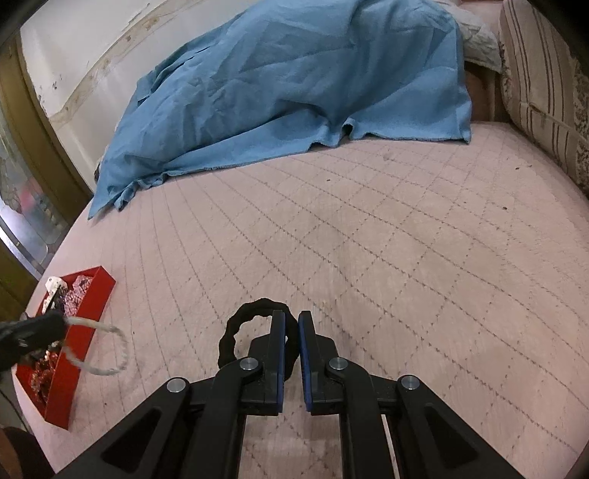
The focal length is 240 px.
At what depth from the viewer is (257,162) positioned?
1.248 ft

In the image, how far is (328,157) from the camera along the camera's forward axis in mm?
327

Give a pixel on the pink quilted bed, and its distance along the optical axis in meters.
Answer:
[368,240], 0.200 meters

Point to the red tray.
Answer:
(83, 312)

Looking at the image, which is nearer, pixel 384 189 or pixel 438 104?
pixel 384 189

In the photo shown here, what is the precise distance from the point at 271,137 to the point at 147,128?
318mm

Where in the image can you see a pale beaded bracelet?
(116, 349)

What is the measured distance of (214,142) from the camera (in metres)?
0.445

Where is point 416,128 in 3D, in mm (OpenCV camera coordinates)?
(205, -190, 326)

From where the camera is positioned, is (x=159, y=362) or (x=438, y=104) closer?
(x=159, y=362)

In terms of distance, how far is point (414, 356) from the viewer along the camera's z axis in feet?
0.395

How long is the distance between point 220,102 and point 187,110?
0.255 ft

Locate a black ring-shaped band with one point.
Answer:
(238,336)

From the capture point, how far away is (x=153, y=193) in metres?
0.456

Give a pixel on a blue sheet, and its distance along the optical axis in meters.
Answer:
(291, 80), 0.336 meters

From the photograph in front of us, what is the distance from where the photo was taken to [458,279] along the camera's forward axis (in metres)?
0.145

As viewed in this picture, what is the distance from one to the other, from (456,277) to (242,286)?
180 mm

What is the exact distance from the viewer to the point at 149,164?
48.8cm

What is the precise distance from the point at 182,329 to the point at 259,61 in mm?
426

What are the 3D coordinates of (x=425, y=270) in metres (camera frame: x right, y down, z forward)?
(0.102, 0.023, 0.161)

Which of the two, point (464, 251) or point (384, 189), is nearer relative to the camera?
point (464, 251)

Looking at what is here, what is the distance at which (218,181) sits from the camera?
373 mm
